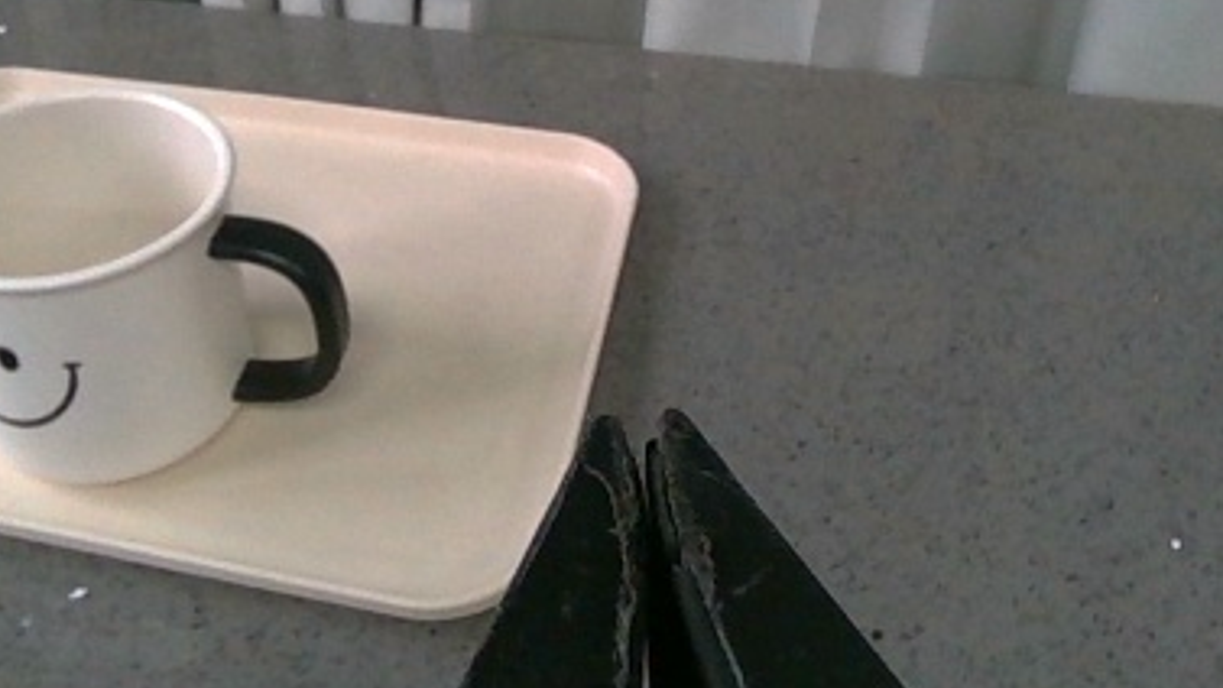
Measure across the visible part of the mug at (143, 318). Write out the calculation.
Actual span ≈ 11.9 cm
Endpoints: (37, 97), (203, 442)
Span in the image = √((203 - 37)² + (442 - 97)²) = 383 px
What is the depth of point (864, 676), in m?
0.070
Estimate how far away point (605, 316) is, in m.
0.437
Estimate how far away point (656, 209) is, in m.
0.505
